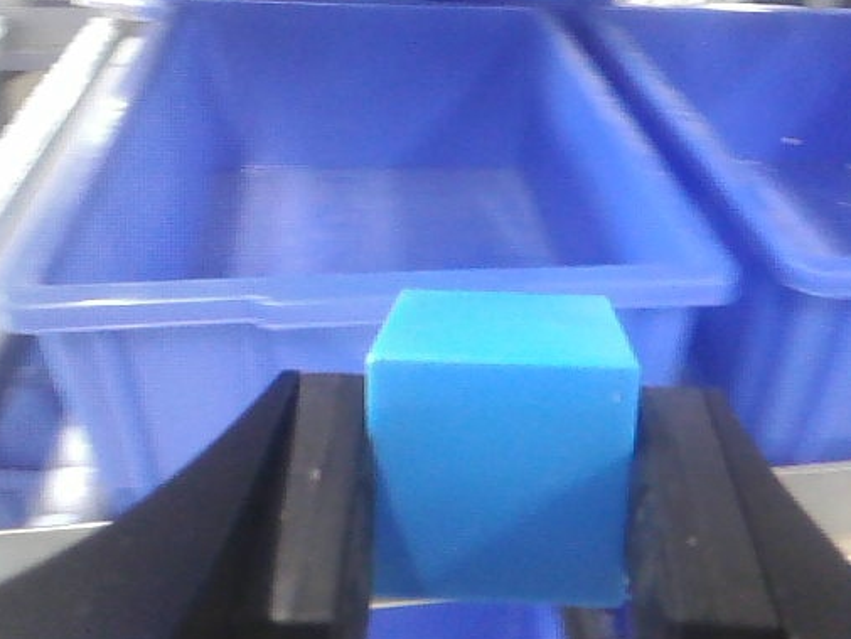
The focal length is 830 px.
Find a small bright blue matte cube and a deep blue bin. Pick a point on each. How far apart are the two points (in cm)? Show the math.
Small bright blue matte cube: pixel (503, 395), depth ≈ 10.2 cm
Deep blue bin: pixel (312, 159), depth ≈ 81.4 cm
Difference across the image ≈ 19.9 cm
Depth difference = 81.4 - 10.2 = 71.2 cm
Straight-line distance = √(difference across the image² + depth difference²) = √(19.9² + 71.2²) = 73.9 cm
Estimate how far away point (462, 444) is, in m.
0.105
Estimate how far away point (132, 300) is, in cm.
36.7
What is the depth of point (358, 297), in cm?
38.0
